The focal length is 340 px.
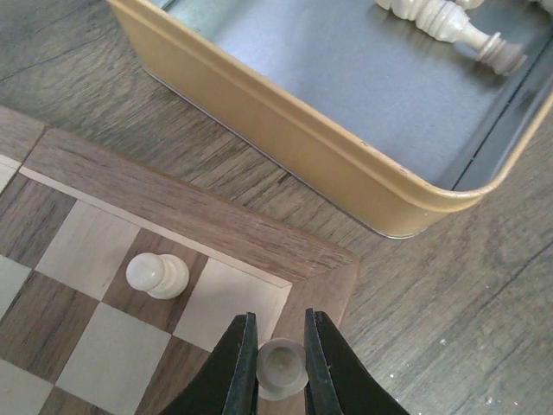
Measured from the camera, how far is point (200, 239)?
0.430 ft

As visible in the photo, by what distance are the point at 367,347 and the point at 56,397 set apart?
0.118 meters

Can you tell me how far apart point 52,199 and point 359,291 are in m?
0.134

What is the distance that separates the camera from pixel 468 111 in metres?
0.172

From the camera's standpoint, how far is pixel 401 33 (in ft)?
0.610

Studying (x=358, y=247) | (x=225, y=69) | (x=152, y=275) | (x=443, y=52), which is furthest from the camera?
(x=443, y=52)

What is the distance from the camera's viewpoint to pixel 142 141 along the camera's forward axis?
0.171 m

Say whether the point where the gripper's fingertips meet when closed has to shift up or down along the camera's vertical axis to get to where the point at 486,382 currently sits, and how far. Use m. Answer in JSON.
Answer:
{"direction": "down", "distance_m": 0.037}

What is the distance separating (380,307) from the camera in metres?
0.148

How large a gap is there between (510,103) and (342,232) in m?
0.112

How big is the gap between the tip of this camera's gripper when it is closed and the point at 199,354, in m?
0.042

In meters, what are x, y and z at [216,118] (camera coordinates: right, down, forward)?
(-0.032, -0.047, 0.172)

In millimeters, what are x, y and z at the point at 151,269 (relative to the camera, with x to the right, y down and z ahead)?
(-39, 18, 102)

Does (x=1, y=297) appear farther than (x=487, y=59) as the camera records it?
No

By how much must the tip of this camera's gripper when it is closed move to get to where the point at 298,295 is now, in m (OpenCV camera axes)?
(0.006, -0.003, 0.031)

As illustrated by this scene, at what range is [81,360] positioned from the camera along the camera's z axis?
11.9 centimetres

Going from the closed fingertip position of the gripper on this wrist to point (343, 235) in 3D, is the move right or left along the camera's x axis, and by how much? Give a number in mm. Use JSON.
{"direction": "right", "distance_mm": 29}

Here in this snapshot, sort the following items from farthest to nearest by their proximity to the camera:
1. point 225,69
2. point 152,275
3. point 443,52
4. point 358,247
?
1. point 443,52
2. point 358,247
3. point 225,69
4. point 152,275

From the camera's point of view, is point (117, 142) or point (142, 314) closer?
point (142, 314)

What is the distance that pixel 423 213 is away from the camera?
11.7cm

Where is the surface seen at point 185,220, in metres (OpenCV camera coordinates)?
(-0.037, 0.004, 0.133)

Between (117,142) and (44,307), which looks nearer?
(44,307)

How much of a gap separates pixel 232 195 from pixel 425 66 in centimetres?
12.4

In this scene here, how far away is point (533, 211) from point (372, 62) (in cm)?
10.9

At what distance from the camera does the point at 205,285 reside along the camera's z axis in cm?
12.6

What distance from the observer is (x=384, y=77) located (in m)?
0.178

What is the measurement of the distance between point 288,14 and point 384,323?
0.171 meters
